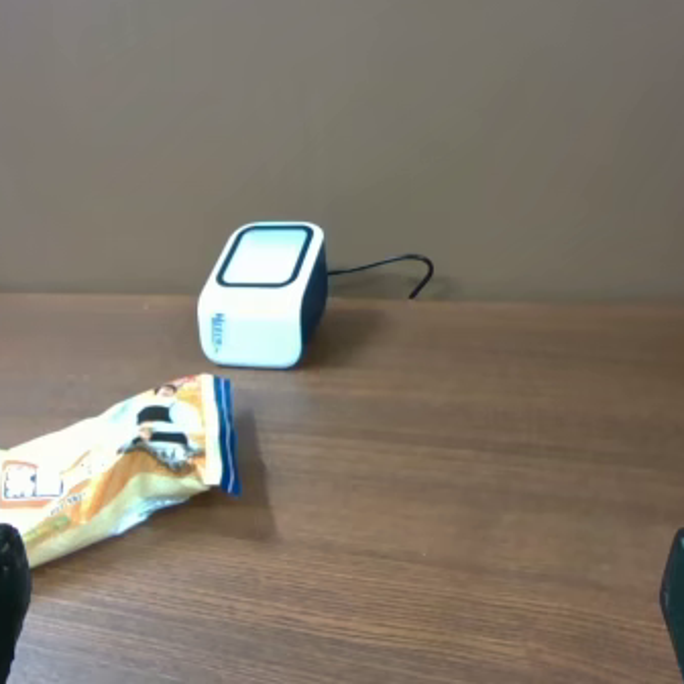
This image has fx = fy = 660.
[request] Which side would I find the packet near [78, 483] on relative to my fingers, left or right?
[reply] I'm going with left.
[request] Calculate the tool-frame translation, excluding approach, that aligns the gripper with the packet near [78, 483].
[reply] It's 147 millimetres to the left and 161 millimetres down in the gripper's frame.
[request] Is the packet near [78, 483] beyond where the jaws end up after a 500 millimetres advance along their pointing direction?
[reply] No.
